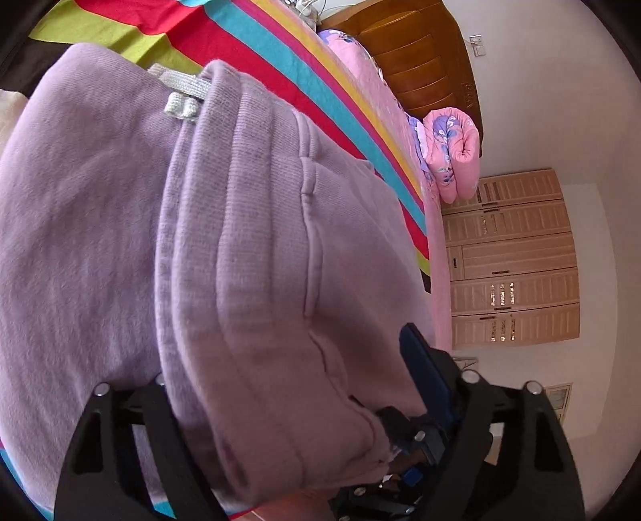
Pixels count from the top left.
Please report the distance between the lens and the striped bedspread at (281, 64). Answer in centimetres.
18.9 centimetres
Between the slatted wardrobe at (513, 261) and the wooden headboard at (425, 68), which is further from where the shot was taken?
the slatted wardrobe
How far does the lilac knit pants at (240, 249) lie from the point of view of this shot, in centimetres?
8.5 centimetres
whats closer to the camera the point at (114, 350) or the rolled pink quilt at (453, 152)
the point at (114, 350)
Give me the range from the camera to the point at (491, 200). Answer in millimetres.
2219 millimetres
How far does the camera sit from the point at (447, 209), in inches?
99.7 inches
